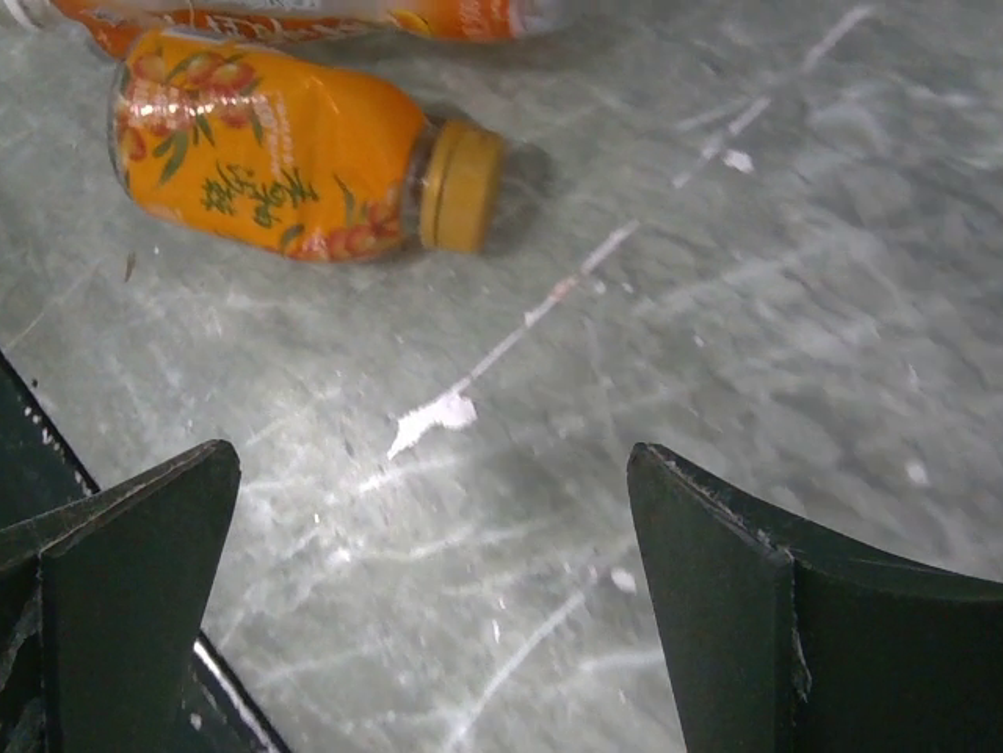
Would choosing the fuller orange bottle at 278,152 be an error if the request was for whichever of the fuller orange bottle at 278,152 and the orange cap at 463,179 is further right in the image?
yes

If a tool sweeps the fuller orange bottle at 278,152 rightward in the camera image, does the fuller orange bottle at 278,152 get closer to the orange cap at 463,179?
yes

If you need the longer item, which of the orange cap at 463,179 or the fuller orange bottle at 278,152 should you not choose?
the orange cap

